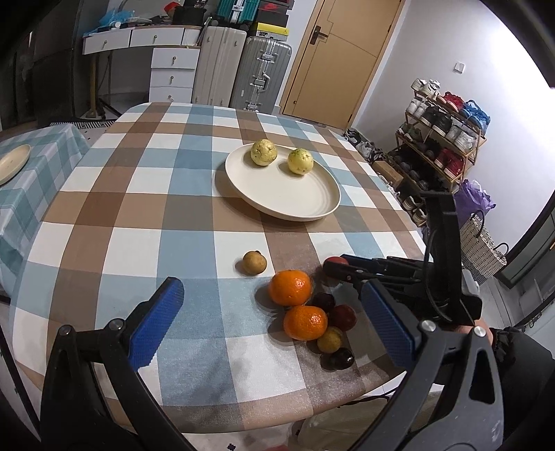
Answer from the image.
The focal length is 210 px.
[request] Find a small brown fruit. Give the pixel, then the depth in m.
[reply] (254,263), 0.211 m
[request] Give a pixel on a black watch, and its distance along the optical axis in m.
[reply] black watch not found
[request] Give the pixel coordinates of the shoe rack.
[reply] (444,139)
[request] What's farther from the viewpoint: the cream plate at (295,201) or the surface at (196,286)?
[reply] the cream plate at (295,201)
